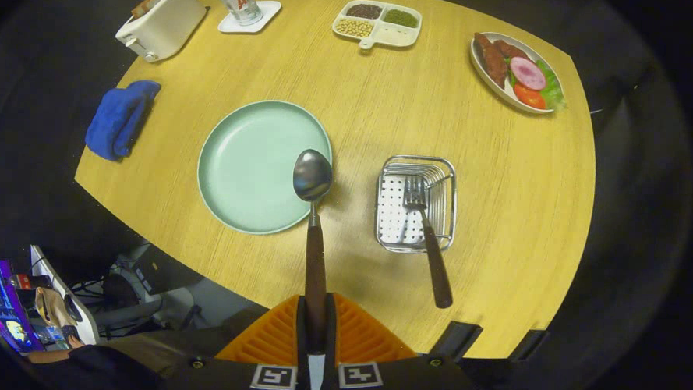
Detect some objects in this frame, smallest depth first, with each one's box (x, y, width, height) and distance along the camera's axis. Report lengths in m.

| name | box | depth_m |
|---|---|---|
| fork with wooden handle | [403, 178, 50, 131] | 0.313 |
| metal wire basket | [374, 155, 83, 98] | 0.319 |
| light green plate | [198, 101, 134, 133] | 0.373 |
| blue towel | [85, 80, 76, 81] | 0.382 |
| white food plate | [217, 1, 64, 33] | 0.430 |

